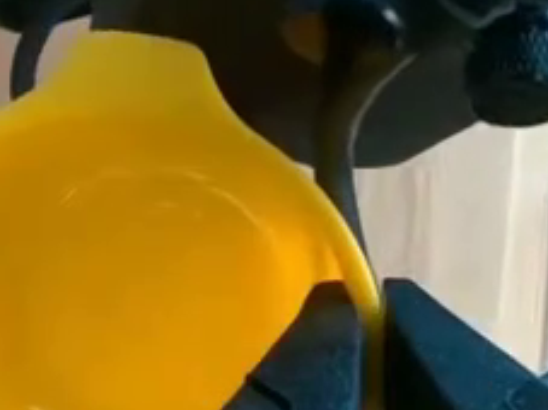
Of the spot at [496, 6] and the spot at [170, 394], which has the smaller depth? Answer in a sentence. Out of the spot at [496, 6] and the spot at [170, 394], closest to the camera is the spot at [496, 6].
What's the distance between the spot at [39, 162] and the spot at [496, 6] in millimeters? Answer in a sentence. Going straight from the spot at [39, 162] to the spot at [496, 6] covers 67mm.
i need the depth for the spot at [264, 32]
Report lengths in millimeters. Answer in a sentence. Judging by eye, the spot at [264, 32] is 112mm from the camera.
The spot at [411, 218] or the spot at [331, 10], farther from camera? Answer in a sentence. Looking at the spot at [411, 218] and the spot at [331, 10], the one further back is the spot at [411, 218].
Tell which is farther away: the spot at [39, 162] or the spot at [522, 314]. Answer in a sentence. Of the spot at [39, 162] and the spot at [522, 314], the camera is farther from the spot at [522, 314].
Distance from the spot at [331, 10] to the spot at [264, 32] in millimeters? Answer in a sentence. Measured point to point, the spot at [264, 32] and the spot at [331, 10] are 20mm apart.
What is the direct line distance between the spot at [411, 218] and the spot at [170, 394] in millimeters? Answer in a sentence. In the real scene, the spot at [411, 218] and the spot at [170, 394] are separated by 279mm, point to point.
